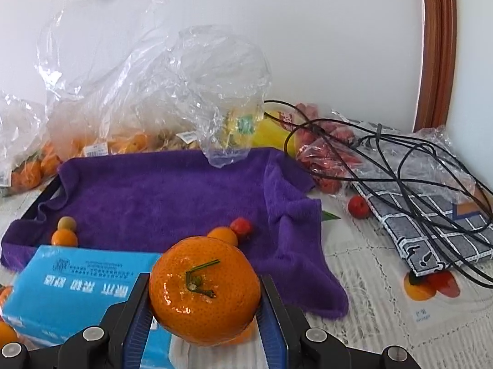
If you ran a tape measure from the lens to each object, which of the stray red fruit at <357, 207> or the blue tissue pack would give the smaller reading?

The blue tissue pack.

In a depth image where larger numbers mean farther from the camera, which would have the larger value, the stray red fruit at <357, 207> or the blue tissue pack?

The stray red fruit.

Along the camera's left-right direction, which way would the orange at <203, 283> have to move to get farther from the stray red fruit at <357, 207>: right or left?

Left.

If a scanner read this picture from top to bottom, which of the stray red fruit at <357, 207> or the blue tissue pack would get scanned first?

The stray red fruit.

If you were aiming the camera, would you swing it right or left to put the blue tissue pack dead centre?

Left.

